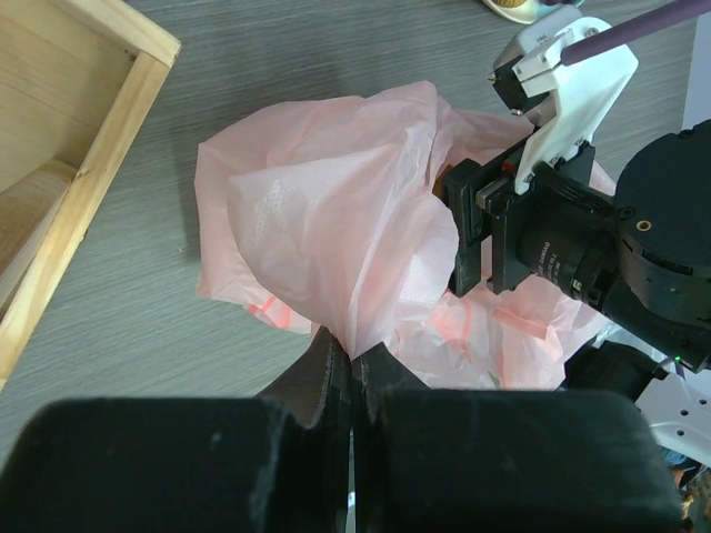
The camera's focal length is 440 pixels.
Query: I need to know which is nearer the camera, the spot at pixel <542, 128> or the bag at <323, 200>.
Result: Pretty sure it's the bag at <323, 200>.
Query: Tell me the distance between the camera and the spot at pixel <189, 71>. Report lengths in centimeters.
Result: Depth: 29 centimetres.
Query: how much further back is the spot at pixel <369, 247> compared to the spot at pixel <408, 385>
Report lengths in centimeters.
Result: Close to 4 centimetres.
Query: What distance is there between the spot at pixel <542, 128> and the bag at <323, 200>? Report lengths in centimeters.
Result: Best guess: 13 centimetres.
